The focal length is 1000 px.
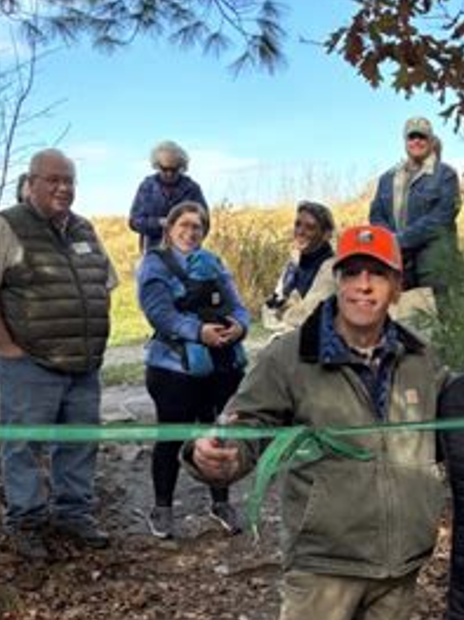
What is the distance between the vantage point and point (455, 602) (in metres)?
2.87

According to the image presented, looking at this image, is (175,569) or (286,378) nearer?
(286,378)

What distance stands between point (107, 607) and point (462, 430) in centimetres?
298

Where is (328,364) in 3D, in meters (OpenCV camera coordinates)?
(0.28, 0.16, 2.90)

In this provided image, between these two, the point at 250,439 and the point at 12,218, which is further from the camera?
the point at 12,218

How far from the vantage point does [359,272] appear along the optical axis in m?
2.87

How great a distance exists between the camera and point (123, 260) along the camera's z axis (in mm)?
21015

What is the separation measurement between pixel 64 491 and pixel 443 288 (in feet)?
8.67

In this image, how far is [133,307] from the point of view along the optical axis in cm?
1691

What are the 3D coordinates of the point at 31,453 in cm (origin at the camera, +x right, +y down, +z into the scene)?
(-111, 81, 568)

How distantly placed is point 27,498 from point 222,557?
117 centimetres

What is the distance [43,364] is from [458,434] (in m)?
3.07

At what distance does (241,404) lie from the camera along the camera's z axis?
115 inches

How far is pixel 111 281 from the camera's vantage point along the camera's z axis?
5.85 metres

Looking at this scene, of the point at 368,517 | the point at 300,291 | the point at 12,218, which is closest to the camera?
the point at 368,517

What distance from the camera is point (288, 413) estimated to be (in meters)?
2.94

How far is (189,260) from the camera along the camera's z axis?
19.7ft

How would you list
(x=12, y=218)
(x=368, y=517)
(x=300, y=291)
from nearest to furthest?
(x=368, y=517), (x=12, y=218), (x=300, y=291)

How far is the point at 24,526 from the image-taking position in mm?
5642

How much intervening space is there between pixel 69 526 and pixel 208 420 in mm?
1026

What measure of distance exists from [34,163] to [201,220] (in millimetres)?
1052

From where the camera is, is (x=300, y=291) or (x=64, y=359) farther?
(x=300, y=291)

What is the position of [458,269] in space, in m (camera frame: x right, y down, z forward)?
(1.38, -0.25, 6.04)
